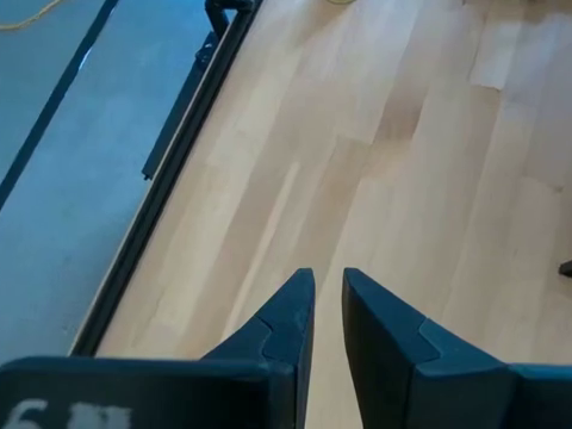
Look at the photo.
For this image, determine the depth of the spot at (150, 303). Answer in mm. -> 493
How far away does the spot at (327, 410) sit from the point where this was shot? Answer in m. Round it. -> 0.42
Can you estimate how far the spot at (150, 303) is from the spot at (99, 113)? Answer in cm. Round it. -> 142
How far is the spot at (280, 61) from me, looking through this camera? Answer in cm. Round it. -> 58
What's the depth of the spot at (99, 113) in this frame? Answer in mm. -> 1651
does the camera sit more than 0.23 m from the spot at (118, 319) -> Yes.
